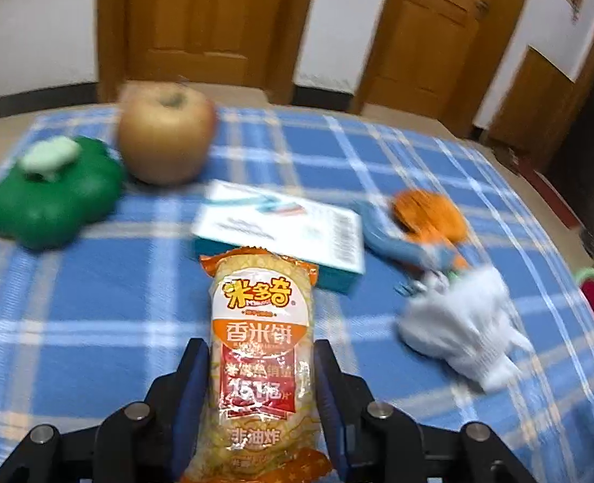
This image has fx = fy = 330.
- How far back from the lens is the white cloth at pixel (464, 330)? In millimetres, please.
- Depth: 138 millimetres.
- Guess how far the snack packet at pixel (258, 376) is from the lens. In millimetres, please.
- It's 102 millimetres away.
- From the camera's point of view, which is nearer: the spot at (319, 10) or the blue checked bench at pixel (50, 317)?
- Pretty sure it's the blue checked bench at pixel (50, 317).
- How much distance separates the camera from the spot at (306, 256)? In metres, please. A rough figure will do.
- About 0.17 metres from the camera.
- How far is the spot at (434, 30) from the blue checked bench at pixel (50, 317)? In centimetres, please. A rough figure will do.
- Just about 229 centimetres.
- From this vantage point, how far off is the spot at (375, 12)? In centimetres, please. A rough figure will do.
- Somewhere near 135 centimetres.
